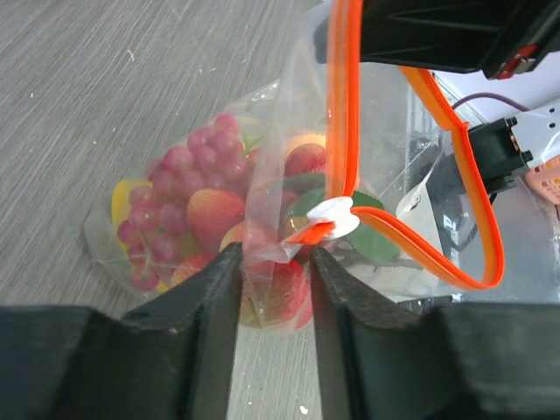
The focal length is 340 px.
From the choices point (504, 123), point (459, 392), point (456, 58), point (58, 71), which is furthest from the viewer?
point (504, 123)

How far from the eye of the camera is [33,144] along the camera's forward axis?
0.264m

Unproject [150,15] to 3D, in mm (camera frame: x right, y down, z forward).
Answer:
(-140, -211, 365)

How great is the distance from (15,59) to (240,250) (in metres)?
0.280

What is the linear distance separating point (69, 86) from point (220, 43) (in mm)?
184

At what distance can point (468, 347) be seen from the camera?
3.3 cm

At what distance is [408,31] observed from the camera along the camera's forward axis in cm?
15.6

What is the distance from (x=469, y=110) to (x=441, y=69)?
683 mm

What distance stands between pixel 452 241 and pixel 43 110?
547mm

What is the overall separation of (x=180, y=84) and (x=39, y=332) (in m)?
0.366

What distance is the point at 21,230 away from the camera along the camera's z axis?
0.796ft

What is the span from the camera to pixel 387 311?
7.7cm

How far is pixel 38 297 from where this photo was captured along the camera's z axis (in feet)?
0.773

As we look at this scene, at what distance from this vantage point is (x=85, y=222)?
0.267 m

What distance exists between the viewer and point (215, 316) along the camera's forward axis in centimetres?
8.8

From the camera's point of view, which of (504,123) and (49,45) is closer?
(49,45)

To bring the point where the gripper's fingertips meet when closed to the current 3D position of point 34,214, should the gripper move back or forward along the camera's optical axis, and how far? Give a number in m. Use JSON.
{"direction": "forward", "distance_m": 0.100}

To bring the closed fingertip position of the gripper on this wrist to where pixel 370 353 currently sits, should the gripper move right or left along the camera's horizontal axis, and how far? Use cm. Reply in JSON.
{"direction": "right", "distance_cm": 1.6}

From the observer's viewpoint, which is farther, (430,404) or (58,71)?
(58,71)

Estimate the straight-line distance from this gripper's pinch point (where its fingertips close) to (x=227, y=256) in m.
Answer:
0.031

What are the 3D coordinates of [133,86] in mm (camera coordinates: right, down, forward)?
(-141, -120, 327)

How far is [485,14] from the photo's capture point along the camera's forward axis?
0.147 metres

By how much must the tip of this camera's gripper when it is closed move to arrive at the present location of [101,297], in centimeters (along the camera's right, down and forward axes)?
(-13.3, 4.8, 10.7)

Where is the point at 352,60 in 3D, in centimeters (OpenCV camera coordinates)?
(2.7, -5.7, 13.0)

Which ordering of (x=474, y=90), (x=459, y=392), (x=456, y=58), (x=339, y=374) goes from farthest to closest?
(x=474, y=90), (x=456, y=58), (x=339, y=374), (x=459, y=392)

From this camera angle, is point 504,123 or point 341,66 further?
point 504,123

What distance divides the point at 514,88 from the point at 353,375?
0.837 m
